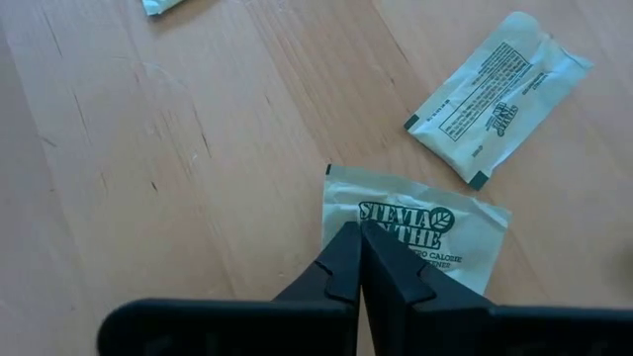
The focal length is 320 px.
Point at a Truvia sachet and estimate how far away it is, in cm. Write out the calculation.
Location: (496, 99)
Edge pixels: (464, 64), (533, 128)
Size in the image = sqrt((533 - 464)**2 + (128 - 64)**2) = 94 px
Real size ~ 3.4 cm
Depth = focal length * real size / size in the image = 320 * 3.4 / 94 = 11.6 cm
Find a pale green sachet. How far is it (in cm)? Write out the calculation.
Location: (449, 226)
Edge pixels: (323, 201), (499, 252)
Size in the image = sqrt((499 - 323)**2 + (252 - 201)**2) = 183 px
Real size ~ 6.1 cm
Depth = focal length * real size / size in the image = 320 * 6.1 / 183 = 10.7 cm
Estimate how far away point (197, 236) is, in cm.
11.3
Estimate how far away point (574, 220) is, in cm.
10.8
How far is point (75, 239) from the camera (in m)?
0.114
